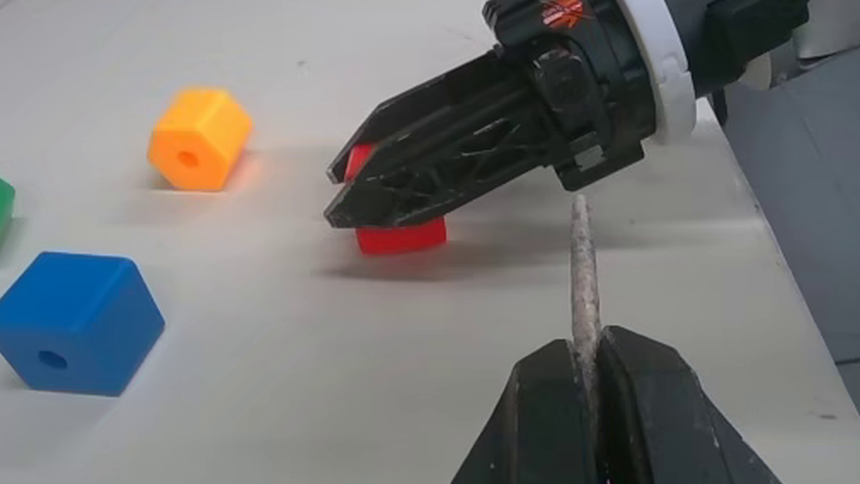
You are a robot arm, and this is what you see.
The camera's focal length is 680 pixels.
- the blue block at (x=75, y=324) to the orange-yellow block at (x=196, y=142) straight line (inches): 3.8
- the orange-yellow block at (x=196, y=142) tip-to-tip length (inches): 1.6
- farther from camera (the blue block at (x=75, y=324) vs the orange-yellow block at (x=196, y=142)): orange-yellow block
